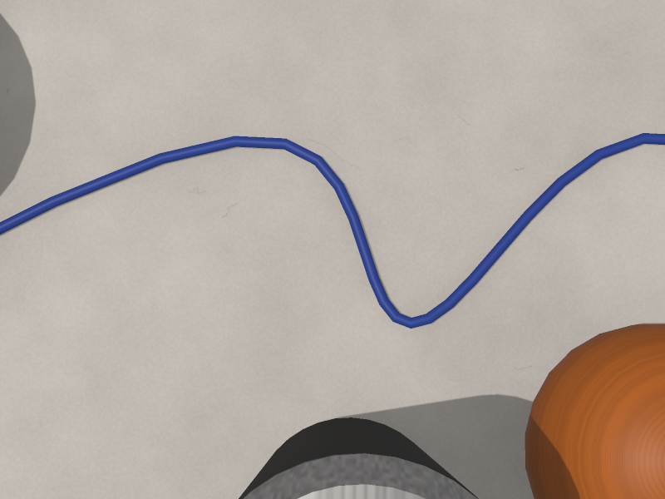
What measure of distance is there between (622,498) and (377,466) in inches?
3.80

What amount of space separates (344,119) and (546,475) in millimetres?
115

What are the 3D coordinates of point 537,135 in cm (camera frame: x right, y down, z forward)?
(5.9, -3.3, 28.7)

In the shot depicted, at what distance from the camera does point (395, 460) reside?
148 mm

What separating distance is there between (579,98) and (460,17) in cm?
4.2

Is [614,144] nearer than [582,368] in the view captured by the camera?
No

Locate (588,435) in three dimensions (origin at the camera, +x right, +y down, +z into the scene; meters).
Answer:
(0.058, 0.042, 0.226)

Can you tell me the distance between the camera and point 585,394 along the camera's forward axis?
23.0cm

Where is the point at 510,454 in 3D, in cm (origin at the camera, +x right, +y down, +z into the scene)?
(4.9, 5.7, 27.6)

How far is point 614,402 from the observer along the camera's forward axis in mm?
225

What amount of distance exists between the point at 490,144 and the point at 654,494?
112 mm

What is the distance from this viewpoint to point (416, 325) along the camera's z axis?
10.93 inches

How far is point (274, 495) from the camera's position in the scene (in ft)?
0.477

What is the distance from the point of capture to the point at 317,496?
144 mm

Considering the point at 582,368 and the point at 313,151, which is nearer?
the point at 582,368

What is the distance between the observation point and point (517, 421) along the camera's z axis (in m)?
0.277

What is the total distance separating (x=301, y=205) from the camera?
28.5cm

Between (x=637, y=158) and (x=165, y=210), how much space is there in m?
0.137

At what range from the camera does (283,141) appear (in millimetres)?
284

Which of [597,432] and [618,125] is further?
[618,125]
